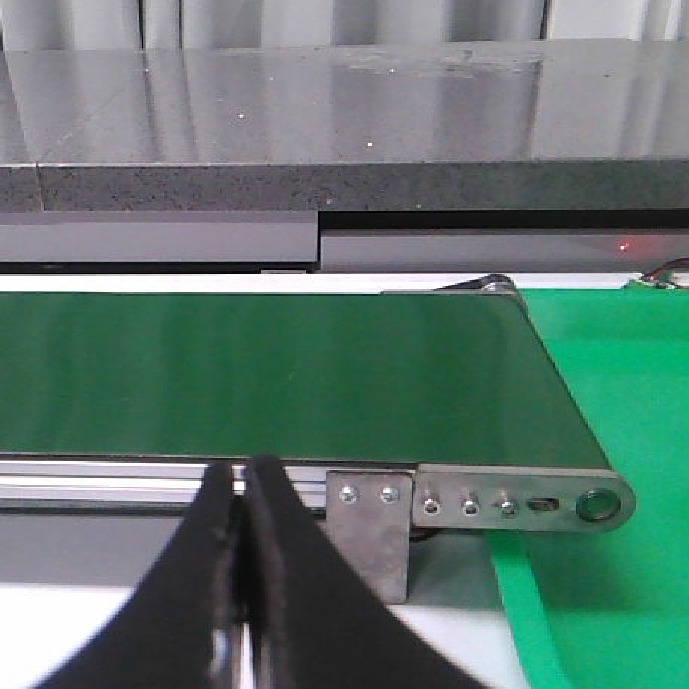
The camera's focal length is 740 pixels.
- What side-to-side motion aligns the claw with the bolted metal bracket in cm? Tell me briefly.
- Best guess: 4.7cm right.
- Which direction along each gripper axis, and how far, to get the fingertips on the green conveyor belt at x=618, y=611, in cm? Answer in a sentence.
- Shift 15.1cm right, 14.8cm down and 14.6cm forward.
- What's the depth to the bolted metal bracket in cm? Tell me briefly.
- Somewhere near 29.3cm.
